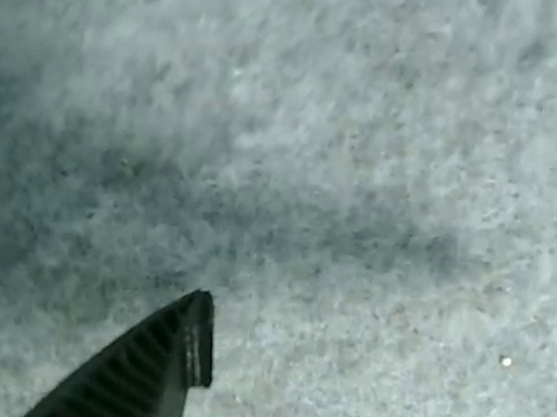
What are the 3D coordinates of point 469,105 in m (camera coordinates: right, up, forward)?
(0.042, 0.023, 0.133)

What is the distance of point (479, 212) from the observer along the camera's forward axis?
13.8 cm

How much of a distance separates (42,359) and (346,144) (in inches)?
3.44

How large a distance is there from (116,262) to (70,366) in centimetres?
2.8

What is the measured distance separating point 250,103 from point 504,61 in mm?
56

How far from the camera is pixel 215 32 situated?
128 millimetres

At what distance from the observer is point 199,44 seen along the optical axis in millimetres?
129

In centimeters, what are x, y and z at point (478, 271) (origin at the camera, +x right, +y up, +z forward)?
(4.7, -1.5, 14.0)

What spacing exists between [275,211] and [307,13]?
44 millimetres

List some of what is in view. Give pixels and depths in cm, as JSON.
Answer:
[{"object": "grey counter", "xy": [350, 82], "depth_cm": 13.1}]

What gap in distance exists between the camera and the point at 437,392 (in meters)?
0.145

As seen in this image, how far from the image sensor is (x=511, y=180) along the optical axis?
13.6 centimetres

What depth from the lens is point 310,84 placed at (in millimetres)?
131

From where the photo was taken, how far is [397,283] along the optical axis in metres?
0.140

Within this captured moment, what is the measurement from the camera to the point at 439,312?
142 mm
